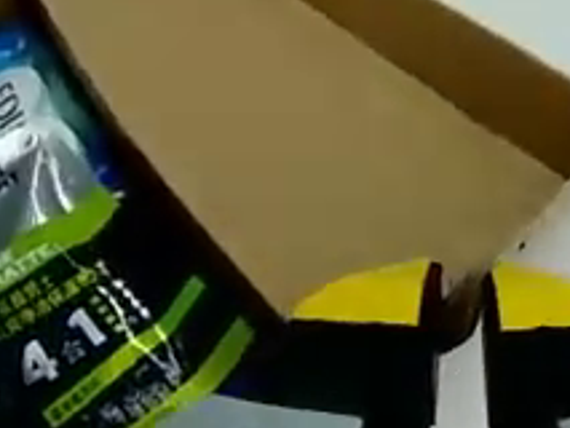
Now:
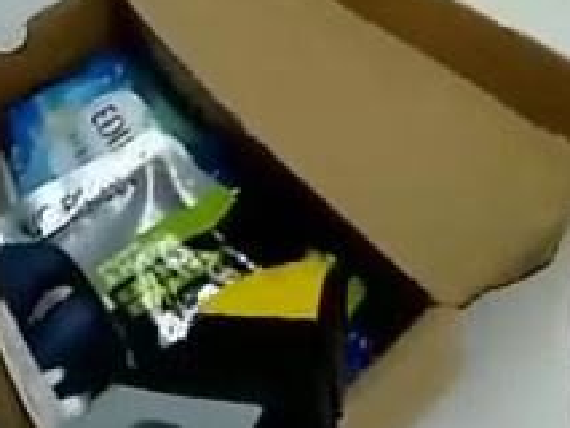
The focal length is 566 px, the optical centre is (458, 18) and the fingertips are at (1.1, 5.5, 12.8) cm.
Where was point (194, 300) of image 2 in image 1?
[65, 327]
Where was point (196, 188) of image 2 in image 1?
[77, 189]
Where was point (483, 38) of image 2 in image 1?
[424, 22]
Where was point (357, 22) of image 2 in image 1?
out of view
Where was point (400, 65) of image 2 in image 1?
[326, 46]
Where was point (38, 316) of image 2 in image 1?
out of view
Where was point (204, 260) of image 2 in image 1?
[78, 279]
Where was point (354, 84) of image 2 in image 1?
[265, 69]
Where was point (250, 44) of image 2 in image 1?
[150, 17]
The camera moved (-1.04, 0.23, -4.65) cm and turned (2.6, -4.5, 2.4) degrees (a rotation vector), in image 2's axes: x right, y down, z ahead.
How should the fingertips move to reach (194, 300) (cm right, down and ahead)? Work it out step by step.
Same point in image 1: (65, 327)
Lens distortion: too large to triangulate
Estimated depth ≈ 17.4 cm
Right of the camera ≈ -9.8 cm
Down from the camera ≈ 10.5 cm
From the fingertips = (right, down, depth) - fingertips = (-9.8, 10.5, 17.4) - (1.1, 5.5, 12.8) = (-10.9, 5.0, 4.6) cm
Between the fingers? no
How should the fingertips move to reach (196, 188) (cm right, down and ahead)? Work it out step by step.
Same point in image 1: (77, 189)
Lens distortion: too large to triangulate
Estimated depth ≈ 22.7 cm
Right of the camera ≈ -11.8 cm
Down from the camera ≈ 7.7 cm
From the fingertips = (right, down, depth) - fingertips = (-11.8, 7.7, 22.7) - (1.1, 5.5, 12.8) = (-12.9, 2.2, 9.9) cm
Between the fingers? no
